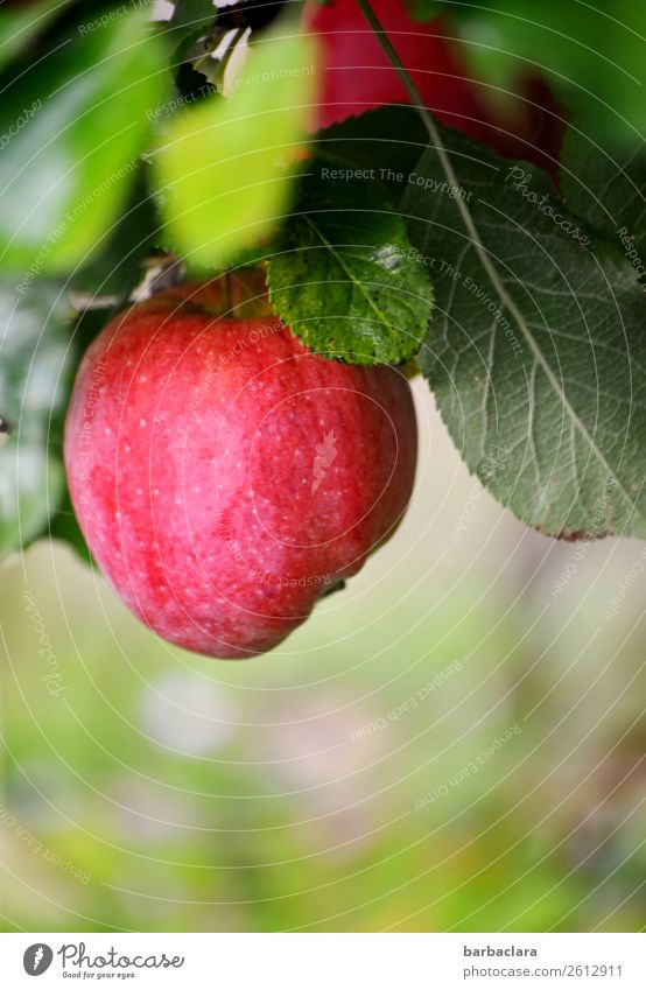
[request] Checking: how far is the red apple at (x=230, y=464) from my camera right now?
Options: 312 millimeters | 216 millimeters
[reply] 312 millimeters
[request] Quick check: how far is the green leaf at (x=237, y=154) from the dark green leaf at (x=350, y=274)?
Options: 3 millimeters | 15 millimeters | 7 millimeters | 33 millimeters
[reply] 33 millimeters
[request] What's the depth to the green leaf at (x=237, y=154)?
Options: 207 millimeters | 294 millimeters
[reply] 294 millimeters
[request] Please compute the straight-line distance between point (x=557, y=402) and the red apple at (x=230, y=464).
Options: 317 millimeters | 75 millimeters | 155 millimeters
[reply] 75 millimeters
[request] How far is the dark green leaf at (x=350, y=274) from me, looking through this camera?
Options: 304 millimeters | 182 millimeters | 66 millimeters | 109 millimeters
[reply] 304 millimeters
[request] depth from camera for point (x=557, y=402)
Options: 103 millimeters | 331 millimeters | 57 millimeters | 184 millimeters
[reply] 331 millimeters
